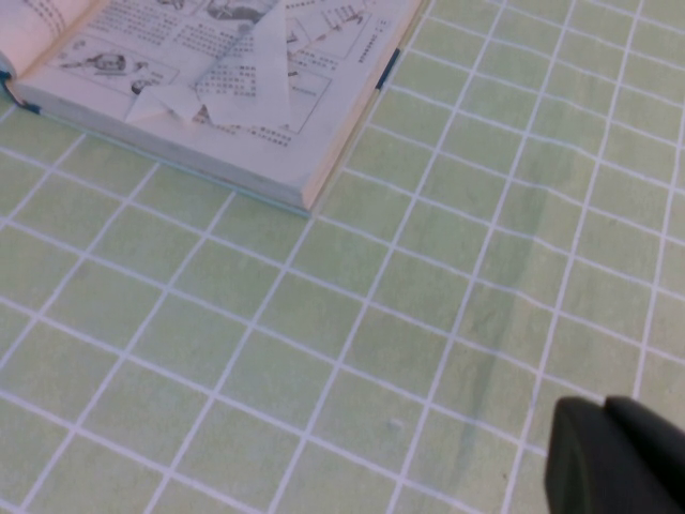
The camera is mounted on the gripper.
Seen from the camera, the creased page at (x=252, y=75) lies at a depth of 39.5 cm.
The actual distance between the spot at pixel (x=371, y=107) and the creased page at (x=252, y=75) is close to 7.9 cm.
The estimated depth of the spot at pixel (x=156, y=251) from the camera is 34.9 cm.
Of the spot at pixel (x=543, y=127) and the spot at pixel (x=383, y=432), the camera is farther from the spot at pixel (x=543, y=127).
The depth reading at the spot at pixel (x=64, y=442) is 29.4 cm.
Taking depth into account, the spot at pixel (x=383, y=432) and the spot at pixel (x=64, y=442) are 14.5 cm apart.
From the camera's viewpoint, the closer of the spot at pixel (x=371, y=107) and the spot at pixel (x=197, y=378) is the spot at pixel (x=197, y=378).
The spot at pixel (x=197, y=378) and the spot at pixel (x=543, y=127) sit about 27.2 cm from each other.
